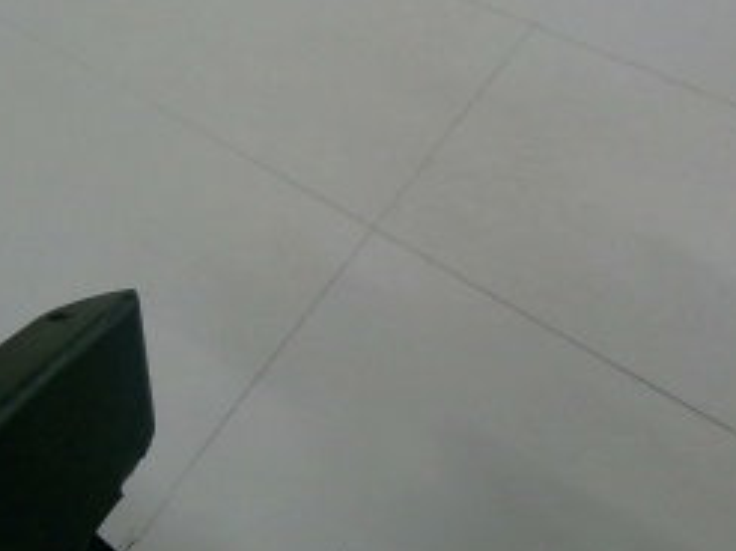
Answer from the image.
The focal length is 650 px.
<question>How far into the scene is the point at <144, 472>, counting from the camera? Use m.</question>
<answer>Close to 0.175 meters.</answer>
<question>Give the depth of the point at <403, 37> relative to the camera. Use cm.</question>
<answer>Approximately 22.5 centimeters.</answer>
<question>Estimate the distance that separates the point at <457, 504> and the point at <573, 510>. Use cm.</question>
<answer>Straight line: 2.8 centimeters.</answer>
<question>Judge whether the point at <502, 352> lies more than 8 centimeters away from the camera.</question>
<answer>yes</answer>
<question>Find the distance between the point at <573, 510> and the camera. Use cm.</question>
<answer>It's roughly 15.3 centimeters from the lens.</answer>
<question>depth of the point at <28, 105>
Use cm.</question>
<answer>About 24.1 centimeters.</answer>
